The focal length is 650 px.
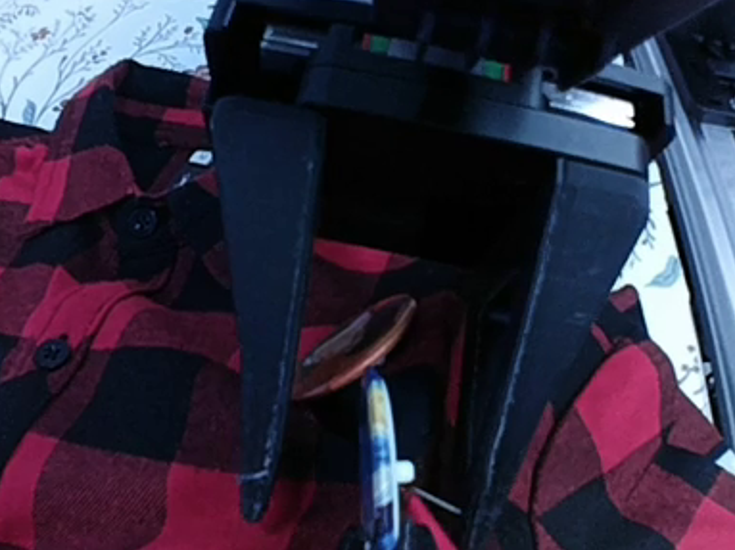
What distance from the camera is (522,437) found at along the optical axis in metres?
0.12

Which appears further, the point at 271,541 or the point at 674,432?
the point at 674,432

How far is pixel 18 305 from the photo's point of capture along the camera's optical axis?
230 millimetres

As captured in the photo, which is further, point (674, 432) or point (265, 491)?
point (674, 432)

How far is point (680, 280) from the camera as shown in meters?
0.28

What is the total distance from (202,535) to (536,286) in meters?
0.10

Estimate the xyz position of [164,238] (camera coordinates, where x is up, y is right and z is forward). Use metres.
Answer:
(0.013, -0.078, 0.243)

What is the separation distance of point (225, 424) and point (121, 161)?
5.65 inches

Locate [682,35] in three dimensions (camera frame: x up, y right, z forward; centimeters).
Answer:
(15.8, 21.2, 38.4)

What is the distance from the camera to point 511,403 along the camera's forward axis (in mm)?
118

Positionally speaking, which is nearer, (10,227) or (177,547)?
(177,547)

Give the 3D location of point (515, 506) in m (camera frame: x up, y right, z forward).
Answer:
(-0.065, 0.041, 0.172)

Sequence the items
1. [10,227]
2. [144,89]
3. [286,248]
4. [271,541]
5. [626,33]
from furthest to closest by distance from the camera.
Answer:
[144,89] → [10,227] → [271,541] → [286,248] → [626,33]

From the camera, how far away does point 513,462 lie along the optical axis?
118 mm

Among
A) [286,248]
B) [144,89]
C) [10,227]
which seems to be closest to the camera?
[286,248]

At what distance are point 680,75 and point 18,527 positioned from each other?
1.320 feet

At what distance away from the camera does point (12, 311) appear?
0.23 m

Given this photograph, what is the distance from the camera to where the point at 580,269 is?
117 millimetres

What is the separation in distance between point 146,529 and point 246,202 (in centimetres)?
8.9

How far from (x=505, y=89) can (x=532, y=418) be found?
63 mm

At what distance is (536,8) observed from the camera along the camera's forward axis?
0.08m

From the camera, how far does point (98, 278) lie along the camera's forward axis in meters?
0.24

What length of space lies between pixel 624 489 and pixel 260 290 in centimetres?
14.0
